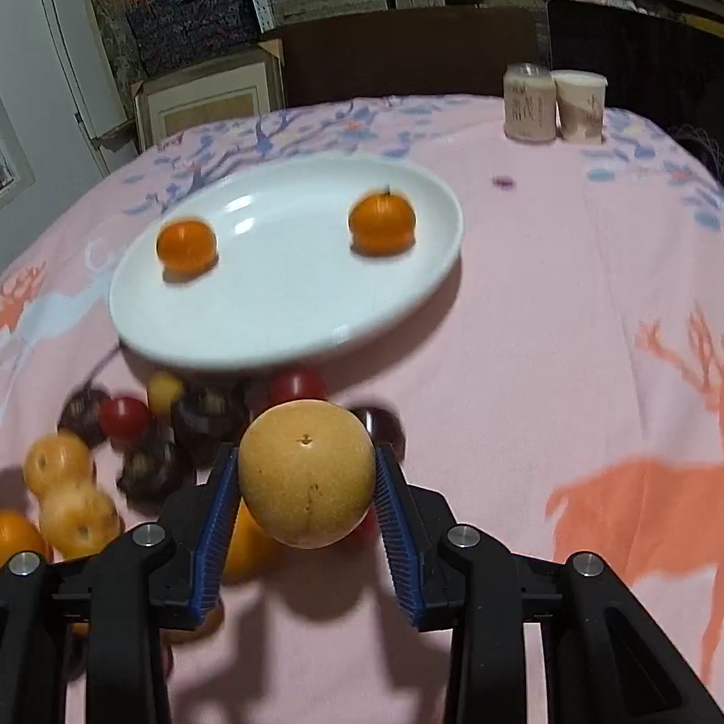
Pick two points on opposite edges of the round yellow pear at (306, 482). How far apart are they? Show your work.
Real span ~ 4.0 cm
Edge pixels: (303, 399), (310, 549)
Span in the image = sqrt((310 - 303)**2 + (549 - 399)**2) = 150 px
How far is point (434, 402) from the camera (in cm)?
20.6
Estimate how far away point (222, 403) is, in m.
0.207
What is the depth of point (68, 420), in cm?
22.6
